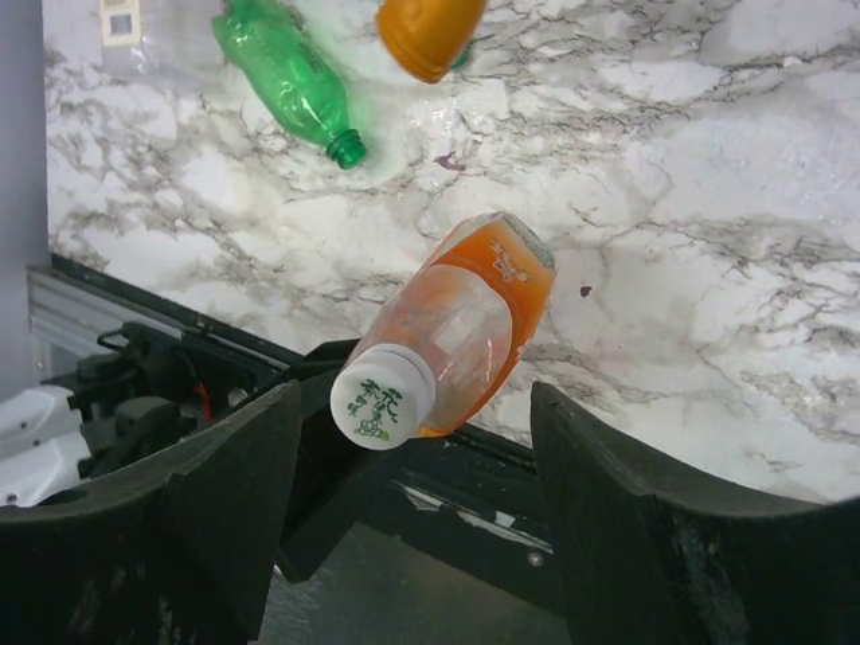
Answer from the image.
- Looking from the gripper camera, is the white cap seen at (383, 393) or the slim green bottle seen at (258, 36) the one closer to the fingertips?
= white cap
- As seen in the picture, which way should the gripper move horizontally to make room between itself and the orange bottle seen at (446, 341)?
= left
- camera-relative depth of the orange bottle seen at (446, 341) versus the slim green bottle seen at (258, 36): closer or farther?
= closer
